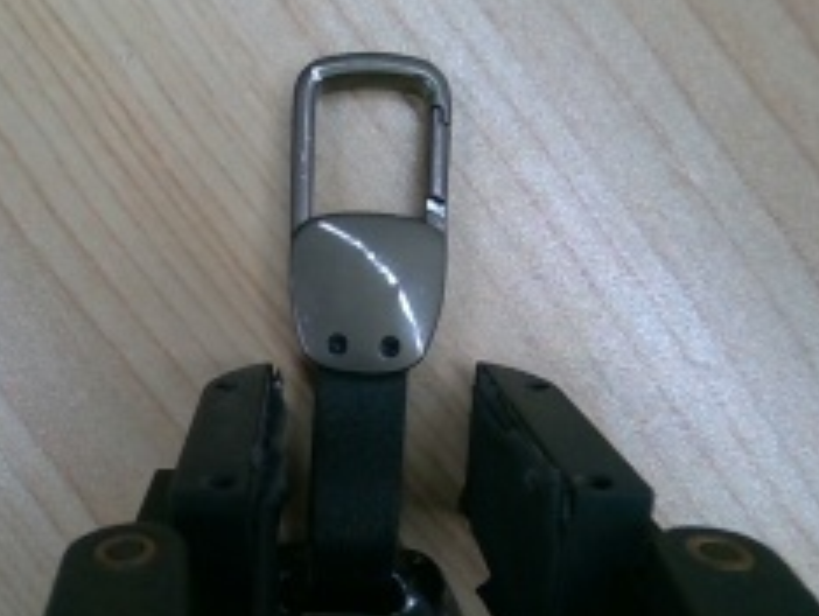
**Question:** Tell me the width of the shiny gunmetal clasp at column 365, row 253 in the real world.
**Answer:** Approx. 2.0 cm.

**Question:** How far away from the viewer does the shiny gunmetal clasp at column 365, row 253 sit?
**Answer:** Approx. 9.8 cm.

